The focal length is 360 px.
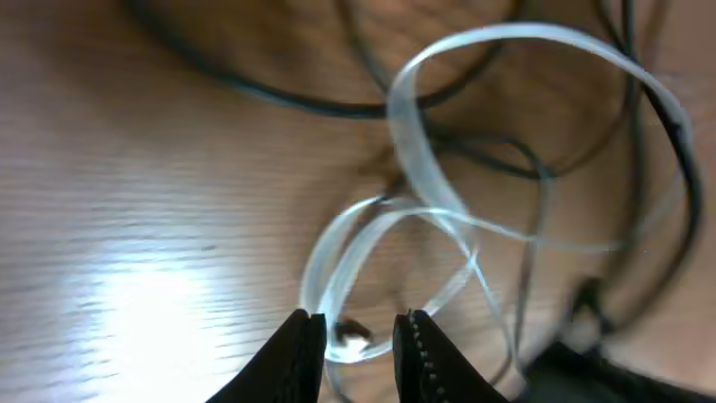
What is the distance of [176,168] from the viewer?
5.63 inches

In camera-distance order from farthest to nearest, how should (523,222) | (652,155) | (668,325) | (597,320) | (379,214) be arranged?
(668,325), (597,320), (652,155), (523,222), (379,214)

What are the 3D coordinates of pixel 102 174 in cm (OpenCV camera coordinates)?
(-9.4, -1.0, 13.1)

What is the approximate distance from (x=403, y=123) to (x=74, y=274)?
15.8cm

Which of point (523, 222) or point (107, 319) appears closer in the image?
point (107, 319)

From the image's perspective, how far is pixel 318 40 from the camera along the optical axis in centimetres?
15.7

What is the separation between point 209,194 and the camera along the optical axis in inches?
5.99

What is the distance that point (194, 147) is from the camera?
0.473 ft

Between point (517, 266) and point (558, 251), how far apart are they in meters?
0.054

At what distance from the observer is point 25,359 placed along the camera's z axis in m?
0.135

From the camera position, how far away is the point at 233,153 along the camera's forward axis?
153 millimetres

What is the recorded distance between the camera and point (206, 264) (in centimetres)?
16.0

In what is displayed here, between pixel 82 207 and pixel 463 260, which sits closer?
pixel 82 207

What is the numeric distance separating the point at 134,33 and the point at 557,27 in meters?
0.237

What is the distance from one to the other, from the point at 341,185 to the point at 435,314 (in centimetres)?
12.3

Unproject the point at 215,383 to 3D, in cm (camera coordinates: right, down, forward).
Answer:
(-7.2, 8.9, 17.8)

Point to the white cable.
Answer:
[420, 146]

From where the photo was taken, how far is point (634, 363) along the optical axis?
0.493 m
